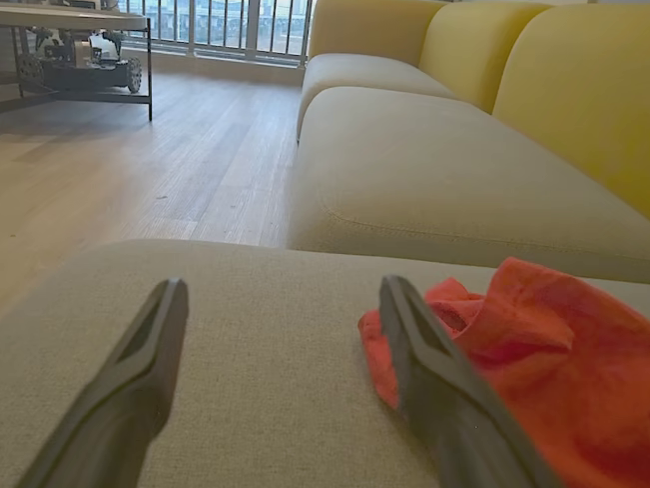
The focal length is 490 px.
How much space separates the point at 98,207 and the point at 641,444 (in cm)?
141.1

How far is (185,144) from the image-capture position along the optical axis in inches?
79.51

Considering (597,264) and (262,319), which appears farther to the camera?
(597,264)

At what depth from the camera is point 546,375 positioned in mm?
251

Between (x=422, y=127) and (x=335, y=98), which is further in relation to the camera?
(x=335, y=98)

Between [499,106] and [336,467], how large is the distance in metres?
1.575

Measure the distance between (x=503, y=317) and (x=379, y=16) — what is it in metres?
2.772

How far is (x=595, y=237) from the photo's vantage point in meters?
0.716

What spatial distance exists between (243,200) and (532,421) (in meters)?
1.382

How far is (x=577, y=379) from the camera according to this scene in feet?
0.825

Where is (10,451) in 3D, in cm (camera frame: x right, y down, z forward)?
(-16.9, 11.2, 24.5)

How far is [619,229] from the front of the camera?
2.433 ft

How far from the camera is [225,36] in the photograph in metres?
3.781

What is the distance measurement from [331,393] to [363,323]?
57mm

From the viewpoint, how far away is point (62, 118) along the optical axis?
214.5 centimetres

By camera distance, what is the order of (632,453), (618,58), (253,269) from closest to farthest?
1. (632,453)
2. (253,269)
3. (618,58)

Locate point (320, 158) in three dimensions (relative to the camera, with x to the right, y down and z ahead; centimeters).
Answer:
(-1.0, -16.0, 91.8)

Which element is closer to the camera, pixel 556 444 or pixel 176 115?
pixel 556 444

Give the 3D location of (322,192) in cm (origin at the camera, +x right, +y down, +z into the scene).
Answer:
(-0.5, -8.0, 76.6)

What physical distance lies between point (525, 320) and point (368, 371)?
111 mm

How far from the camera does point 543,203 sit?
2.488 feet

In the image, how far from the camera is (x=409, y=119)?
1.208 meters

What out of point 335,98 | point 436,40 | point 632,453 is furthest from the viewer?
point 436,40
